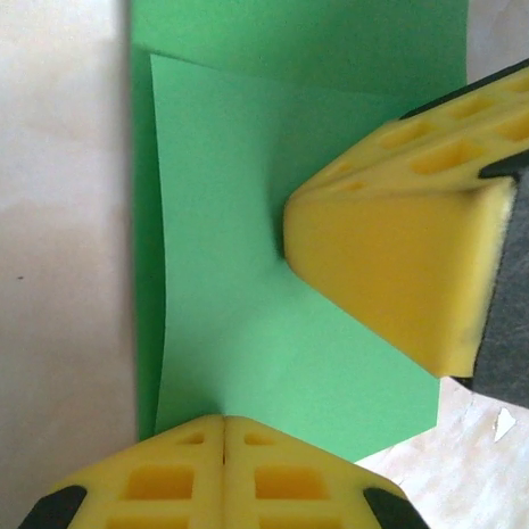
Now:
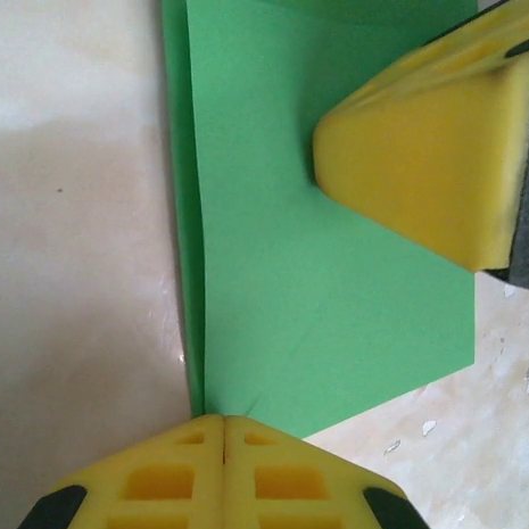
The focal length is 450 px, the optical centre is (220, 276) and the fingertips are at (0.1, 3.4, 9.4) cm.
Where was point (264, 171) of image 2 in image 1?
[237, 245]
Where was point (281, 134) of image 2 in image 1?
[251, 208]
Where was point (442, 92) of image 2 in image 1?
[418, 202]
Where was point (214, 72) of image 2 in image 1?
[182, 142]
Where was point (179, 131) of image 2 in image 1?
[142, 205]
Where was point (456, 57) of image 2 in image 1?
[432, 152]
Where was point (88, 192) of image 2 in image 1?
[50, 278]
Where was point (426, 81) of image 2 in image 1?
[399, 180]
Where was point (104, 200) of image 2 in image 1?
[67, 285]
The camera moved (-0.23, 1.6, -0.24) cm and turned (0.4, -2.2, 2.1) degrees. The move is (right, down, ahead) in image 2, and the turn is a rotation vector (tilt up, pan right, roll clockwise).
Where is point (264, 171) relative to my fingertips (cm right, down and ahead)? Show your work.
In image 1: (237, 245)
Lens distortion: small
Without the rotation = (237, 245) rotated by (-0.4, 2.2, -2.1) degrees = (253, 247)
Shift in y = 247 - 171 = 76 px
Pixels from centre = 247 - 276 = -29 px
Depth = (focal length · move down - pixels from centre · move ahead) / shift = (450 · 1.6 - (-29) · (-0.24)) / 76 = (720 - 6.96) / 76 = 713.04 / 76 = 9.4 cm
Right of the camera = (x - centre x) · depth / focal length = (264 - 220) · 9.4 / 450 = 0.9 cm
Down from the camera = (y - centre y) · depth / focal length = (171 - 276) · 9.4 / 450 = -2.2 cm
Offset = (right, down, depth) - fingertips = (0.9, -2.2, 9.4) - (0.1, 3.4, 9.4) = (0.8, -5.6, 0.0) cm
Between the fingers? no
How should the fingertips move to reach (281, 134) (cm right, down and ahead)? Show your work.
In image 1: (251, 208)
Lens distortion: small
Without the rotation = (251, 208) rotated by (-0.4, 2.2, -2.1) degrees = (266, 210)
Shift in y = 210 - 134 = 76 px
Pixels from centre = 210 - 276 = -66 px
Depth = (focal length · move down - pixels from centre · move ahead) / shift = (450 · 1.6 - (-66) · (-0.24)) / 76 = (720 - 15.84) / 76 = 704.16 / 76 = 9.3 cm
Right of the camera = (x - centre x) · depth / focal length = (281 - 220) · 9.3 / 450 = 1.3 cm
Down from the camera = (y - centre y) · depth / focal length = (134 - 276) · 9.3 / 450 = -2.9 cm
Offset = (right, down, depth) - fingertips = (1.3, -2.9, 9.3) - (0.1, 3.4, 9.4) = (1.2, -6.3, -0.1) cm
Between the fingers? no
